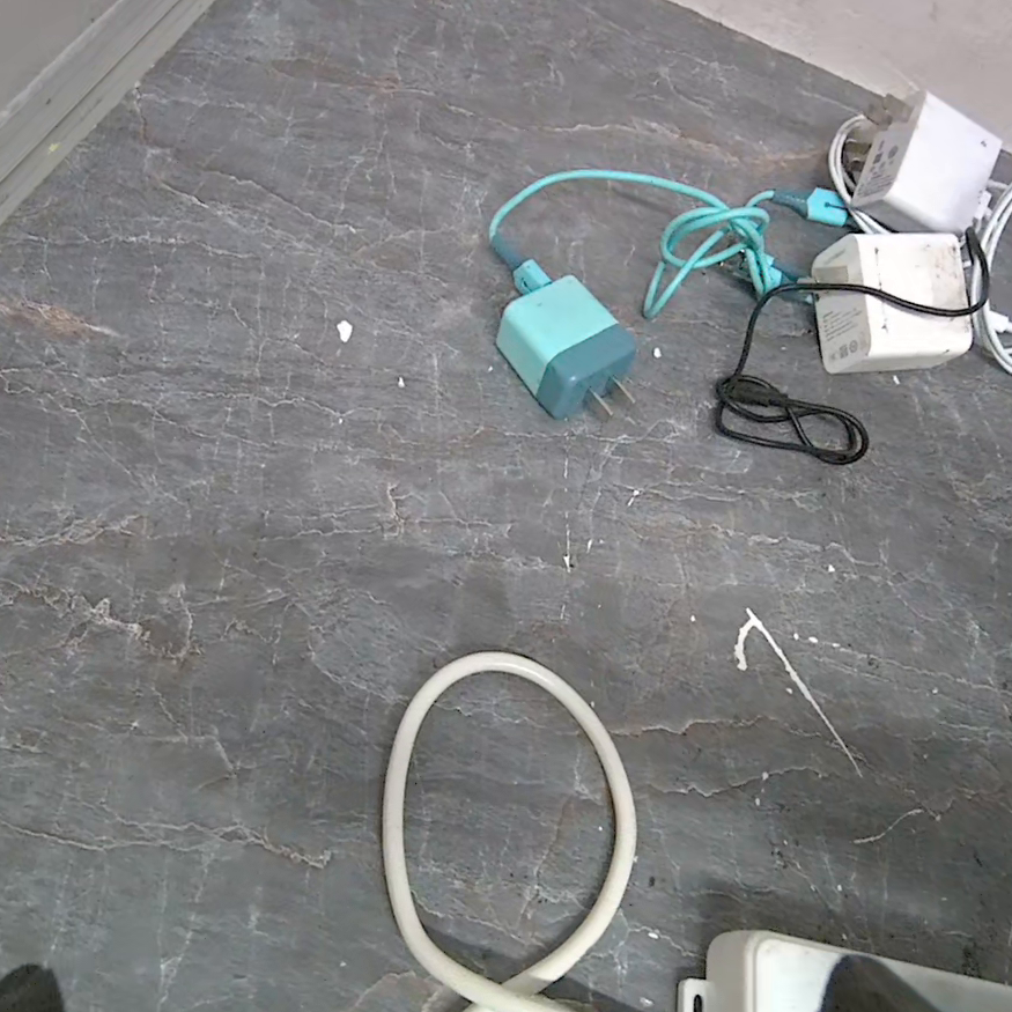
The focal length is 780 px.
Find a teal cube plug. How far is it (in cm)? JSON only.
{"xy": [566, 347], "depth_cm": 31.6}
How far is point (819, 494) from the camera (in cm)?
34.3
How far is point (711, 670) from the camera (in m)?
0.30
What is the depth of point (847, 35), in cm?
49.0
